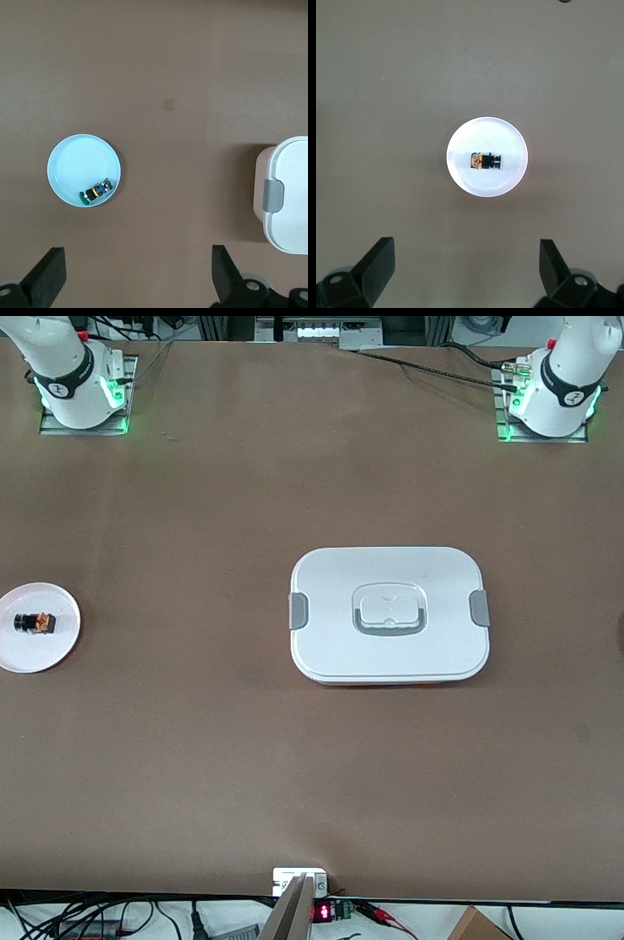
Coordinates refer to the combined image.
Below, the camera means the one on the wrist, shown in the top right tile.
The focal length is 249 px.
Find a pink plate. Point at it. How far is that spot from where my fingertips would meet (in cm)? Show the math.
Where the fingertips would meet: pixel (469, 245), depth ≈ 16.4 cm
Pink plate: pixel (497, 186), depth ≈ 58.8 cm
Forward = object depth - fingertip depth = 58.8 - 16.4 = 42.4 cm
Right of the fingertips ≈ 3.8 cm
Down from the fingertips ≈ 1.4 cm
Straight-line distance = sqrt(forward^2 + right^2 + down^2) = sqrt(42.4^2 + 3.8^2 + 1.4^2) = 42.6 cm
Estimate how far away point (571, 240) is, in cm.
61.3
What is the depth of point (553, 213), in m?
0.603
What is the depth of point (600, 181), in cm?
58.9
